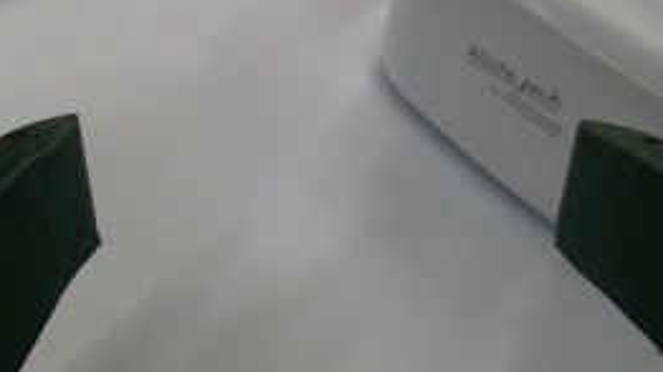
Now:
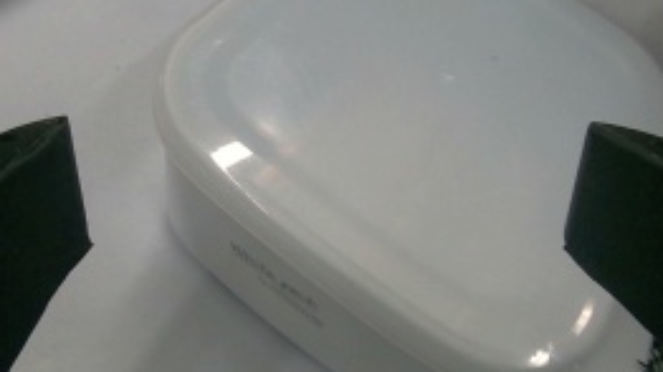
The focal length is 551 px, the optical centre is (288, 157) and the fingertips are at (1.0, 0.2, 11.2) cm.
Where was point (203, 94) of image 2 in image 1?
out of view
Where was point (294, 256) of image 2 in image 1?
[563, 19]
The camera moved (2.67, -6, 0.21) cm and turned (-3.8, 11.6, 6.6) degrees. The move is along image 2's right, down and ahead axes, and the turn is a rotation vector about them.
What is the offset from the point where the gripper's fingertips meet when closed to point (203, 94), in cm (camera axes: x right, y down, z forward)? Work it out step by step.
Same point in image 1: out of view, so can't triangulate
Estimated depth: about 12.3 cm
Right of the camera = (x - centre x) * depth / focal length = (203 - 288) * 12.3 / 551 = -1.9 cm
Down from the camera = (y - centre y) * depth / focal length = (94 - 157) * 12.3 / 551 = -1.4 cm
Offset = (right, down, depth) - fingertips = (-1.9, -1.4, 12.3) - (1.0, 0.2, 11.2) = (-2.9, -1.6, 1.1) cm
Between the fingers? no
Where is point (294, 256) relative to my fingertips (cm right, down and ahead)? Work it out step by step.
Same point in image 1: (563, 19)
Lens distortion: small
With the camera's turn undone = (563, 19) rotated by (3.8, -11.6, -6.6) degrees = (421, -32)
Shift in y = -32 - 256 = -288 px
Pixels from centre = -32 - 157 = -189 px
Depth = (focal length * move down - pixels from centre * move ahead) / shift = (551 * (-6) - (-189) * 0.21) / (-288) = (-3306 - (-39.69)) / (-288) = -3266.31 / (-288) = 11.3 cm
Right of the camera = (x - centre x) * depth / focal length = (294 - 288) * 11.3 / 551 = 0.1 cm
Down from the camera = (y - centre y) * depth / focal length = (256 - 157) * 11.3 / 551 = 2.0 cm
Offset = (right, down, depth) - fingertips = (0.1, 2.0, 11.3) - (1.0, 0.2, 11.2) = (-0.9, 1.8, 0.1) cm
Between the fingers? no
